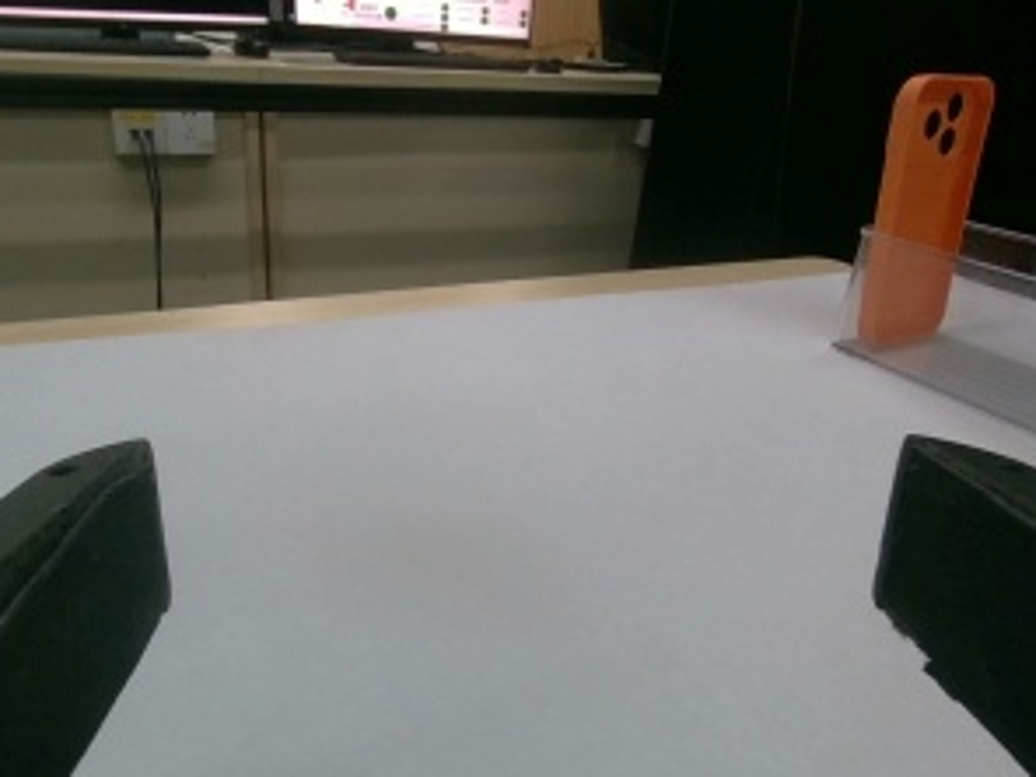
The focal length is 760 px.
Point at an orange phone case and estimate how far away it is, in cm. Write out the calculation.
Location: (943, 110)
Edge pixels: (889, 344), (949, 78)
Apparent span = √((949 - 889)² + (344 - 78)²) = 273 px
Actual span ≈ 14.8 cm
Distance from the camera = focal length × actual span / apparent span = 760 × 14.8 / 273 = 41.2 cm
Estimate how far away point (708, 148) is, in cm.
142.9
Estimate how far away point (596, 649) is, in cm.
23.1
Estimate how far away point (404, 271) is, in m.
1.701
